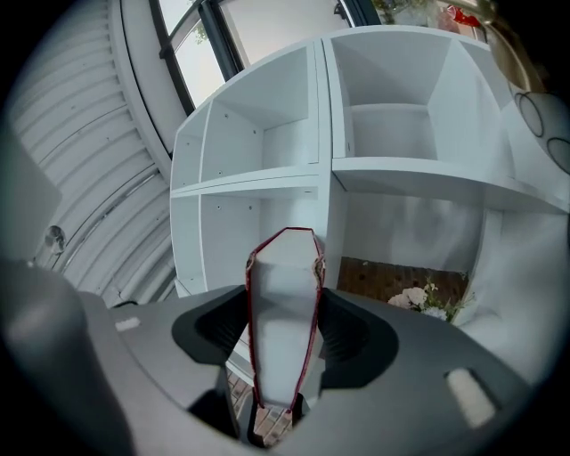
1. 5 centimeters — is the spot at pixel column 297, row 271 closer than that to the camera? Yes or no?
No.
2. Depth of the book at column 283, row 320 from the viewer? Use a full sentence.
The depth of the book at column 283, row 320 is 8.0 centimeters.
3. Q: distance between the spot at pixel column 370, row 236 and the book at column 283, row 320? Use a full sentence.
The spot at pixel column 370, row 236 and the book at column 283, row 320 sit about 85.3 centimeters from each other.
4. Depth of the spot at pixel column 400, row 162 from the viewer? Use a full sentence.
The spot at pixel column 400, row 162 is at a depth of 11.3 centimeters.
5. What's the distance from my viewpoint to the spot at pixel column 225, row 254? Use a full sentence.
The camera is separated from the spot at pixel column 225, row 254 by 40.4 centimeters.
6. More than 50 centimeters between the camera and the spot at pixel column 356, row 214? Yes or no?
Yes.
